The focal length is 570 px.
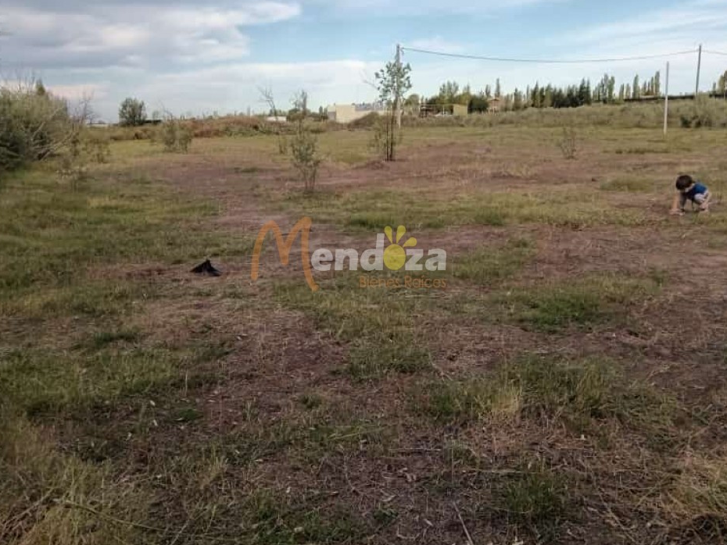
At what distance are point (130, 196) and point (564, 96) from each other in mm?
48101

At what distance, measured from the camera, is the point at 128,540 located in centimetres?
176

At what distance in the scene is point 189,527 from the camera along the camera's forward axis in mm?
1875

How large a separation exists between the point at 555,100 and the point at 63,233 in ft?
166

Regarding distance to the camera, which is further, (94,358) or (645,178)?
(645,178)

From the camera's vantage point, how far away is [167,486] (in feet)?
6.83

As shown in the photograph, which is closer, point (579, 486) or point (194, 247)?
point (579, 486)

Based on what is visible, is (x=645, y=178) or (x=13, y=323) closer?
(x=13, y=323)

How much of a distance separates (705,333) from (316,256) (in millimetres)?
3328

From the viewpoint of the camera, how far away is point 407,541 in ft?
6.08

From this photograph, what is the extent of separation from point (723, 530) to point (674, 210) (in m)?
6.15

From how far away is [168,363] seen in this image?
309 cm

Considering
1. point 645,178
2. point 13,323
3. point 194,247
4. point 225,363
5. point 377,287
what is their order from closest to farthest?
1. point 225,363
2. point 13,323
3. point 377,287
4. point 194,247
5. point 645,178

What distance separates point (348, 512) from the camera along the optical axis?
1.97m

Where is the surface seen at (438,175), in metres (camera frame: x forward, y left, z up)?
(12.11, -1.59, 2.07)

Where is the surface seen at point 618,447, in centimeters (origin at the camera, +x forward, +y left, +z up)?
(232, -101, -69)

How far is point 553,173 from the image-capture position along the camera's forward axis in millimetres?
11809

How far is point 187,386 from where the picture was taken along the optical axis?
2846mm

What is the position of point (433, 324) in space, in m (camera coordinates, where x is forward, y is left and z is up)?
(3.72, -0.45, -0.33)

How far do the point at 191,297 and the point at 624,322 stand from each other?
3.04 m

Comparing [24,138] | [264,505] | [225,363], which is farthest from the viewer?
[24,138]

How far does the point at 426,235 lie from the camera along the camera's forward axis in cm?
653

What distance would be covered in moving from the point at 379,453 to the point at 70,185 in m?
11.1
